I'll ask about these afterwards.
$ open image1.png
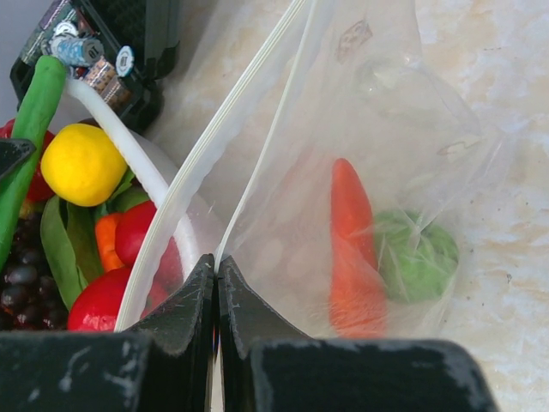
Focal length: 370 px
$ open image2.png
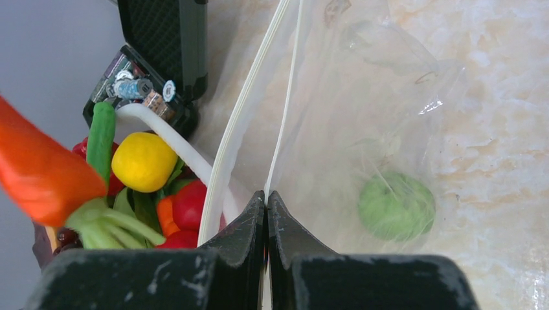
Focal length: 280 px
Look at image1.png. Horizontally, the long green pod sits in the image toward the left.
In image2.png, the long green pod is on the left.
